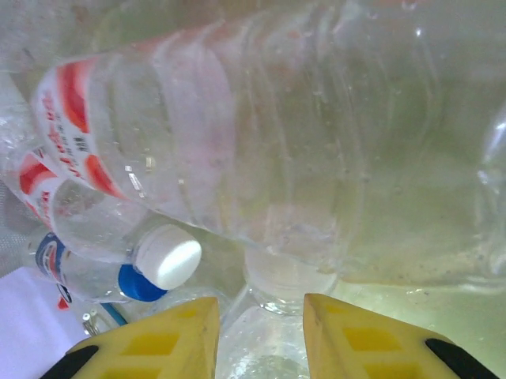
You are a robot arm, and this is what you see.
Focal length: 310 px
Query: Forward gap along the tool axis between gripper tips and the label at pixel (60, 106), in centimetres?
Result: Roughly 4.2 centimetres.
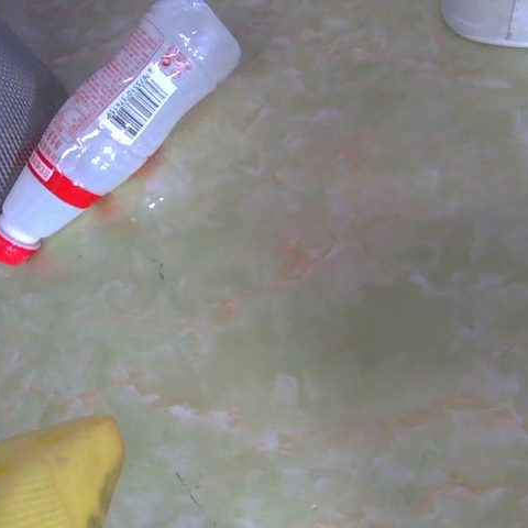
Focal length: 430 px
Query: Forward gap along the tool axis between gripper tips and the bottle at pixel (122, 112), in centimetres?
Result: Roughly 19.4 centimetres.
